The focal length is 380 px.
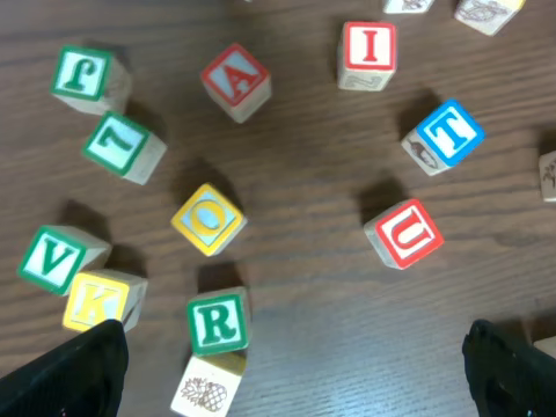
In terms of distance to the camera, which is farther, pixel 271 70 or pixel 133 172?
pixel 271 70

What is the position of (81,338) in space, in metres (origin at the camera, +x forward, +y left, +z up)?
(0.084, 0.043, -0.029)

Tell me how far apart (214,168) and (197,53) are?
0.077 metres

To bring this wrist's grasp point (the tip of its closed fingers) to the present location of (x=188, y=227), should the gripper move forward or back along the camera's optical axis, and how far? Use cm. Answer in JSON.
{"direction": "forward", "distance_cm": 11.4}

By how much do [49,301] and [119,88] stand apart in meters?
0.139

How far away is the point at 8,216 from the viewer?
0.790 ft

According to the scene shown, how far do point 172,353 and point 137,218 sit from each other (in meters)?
0.086

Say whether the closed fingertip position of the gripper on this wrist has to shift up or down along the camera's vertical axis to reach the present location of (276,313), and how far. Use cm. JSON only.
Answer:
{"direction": "down", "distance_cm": 3.1}

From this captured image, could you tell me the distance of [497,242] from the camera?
235mm

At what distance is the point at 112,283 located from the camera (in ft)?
0.678

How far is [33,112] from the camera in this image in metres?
0.246

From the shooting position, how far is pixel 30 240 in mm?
239

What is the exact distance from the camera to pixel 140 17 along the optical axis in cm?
25.1

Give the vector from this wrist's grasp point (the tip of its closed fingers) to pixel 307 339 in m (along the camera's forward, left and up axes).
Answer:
(0.137, -0.016, -0.048)

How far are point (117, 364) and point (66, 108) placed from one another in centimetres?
20.6

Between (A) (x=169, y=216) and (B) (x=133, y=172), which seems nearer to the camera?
(B) (x=133, y=172)

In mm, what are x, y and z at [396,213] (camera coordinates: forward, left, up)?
(208, -66, -3)

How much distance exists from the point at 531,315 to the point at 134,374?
251mm

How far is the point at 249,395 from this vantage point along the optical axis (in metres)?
0.230

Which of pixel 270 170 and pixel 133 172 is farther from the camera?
pixel 270 170

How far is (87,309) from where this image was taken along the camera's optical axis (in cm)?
20.6

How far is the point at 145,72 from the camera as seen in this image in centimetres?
24.7

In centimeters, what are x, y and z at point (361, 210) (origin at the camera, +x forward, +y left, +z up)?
(23.8, -5.4, -0.1)

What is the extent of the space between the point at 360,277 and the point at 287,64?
0.478 feet

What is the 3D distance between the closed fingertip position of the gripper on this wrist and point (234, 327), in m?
0.116
